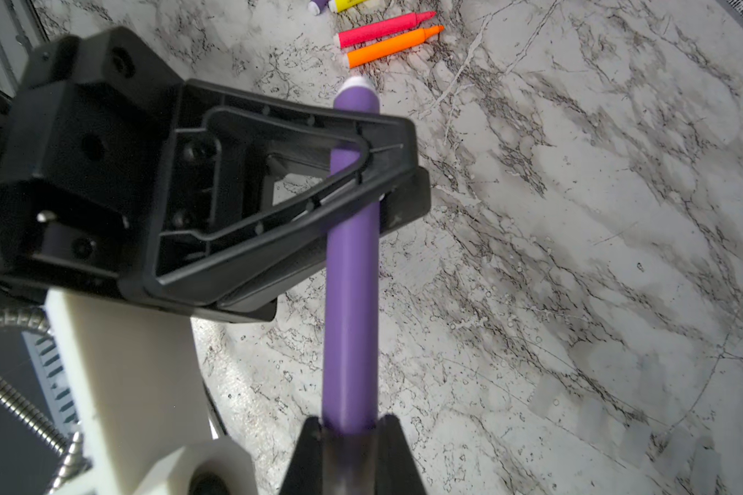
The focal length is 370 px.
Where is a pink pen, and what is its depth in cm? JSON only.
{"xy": [408, 22], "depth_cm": 42.7}
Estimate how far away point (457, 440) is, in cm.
33.8
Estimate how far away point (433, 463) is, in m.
0.33
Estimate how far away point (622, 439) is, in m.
0.34
